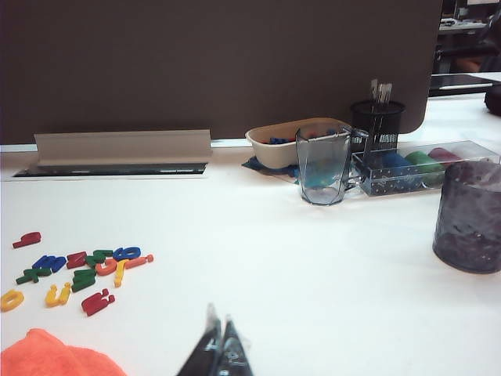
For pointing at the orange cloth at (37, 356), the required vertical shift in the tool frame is down.
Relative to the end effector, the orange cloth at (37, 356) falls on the left.
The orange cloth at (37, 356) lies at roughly 28.2 cm from the camera.
